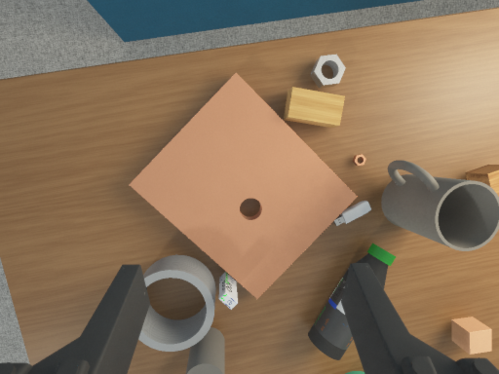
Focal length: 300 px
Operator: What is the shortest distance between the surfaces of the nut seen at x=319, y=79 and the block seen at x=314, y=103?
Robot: Approx. 0.4 inches
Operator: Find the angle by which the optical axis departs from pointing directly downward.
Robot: Approx. 8°
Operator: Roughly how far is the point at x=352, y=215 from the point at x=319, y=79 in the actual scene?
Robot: Approx. 6.6 inches
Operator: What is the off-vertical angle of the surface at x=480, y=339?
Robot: Approx. 90°
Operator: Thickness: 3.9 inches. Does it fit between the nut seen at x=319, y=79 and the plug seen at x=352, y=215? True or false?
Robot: True
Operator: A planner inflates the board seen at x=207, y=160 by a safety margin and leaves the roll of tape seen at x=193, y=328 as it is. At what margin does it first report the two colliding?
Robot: Approx. 0.7 inches
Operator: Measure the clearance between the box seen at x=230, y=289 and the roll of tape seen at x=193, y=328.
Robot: Approx. 0.3 inches
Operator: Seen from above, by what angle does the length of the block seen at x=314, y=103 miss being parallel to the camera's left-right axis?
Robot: Approx. 9°
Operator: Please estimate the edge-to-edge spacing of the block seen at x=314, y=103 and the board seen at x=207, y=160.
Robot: Approx. 0.2 inches
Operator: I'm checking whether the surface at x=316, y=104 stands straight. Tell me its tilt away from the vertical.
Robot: Approx. 90°
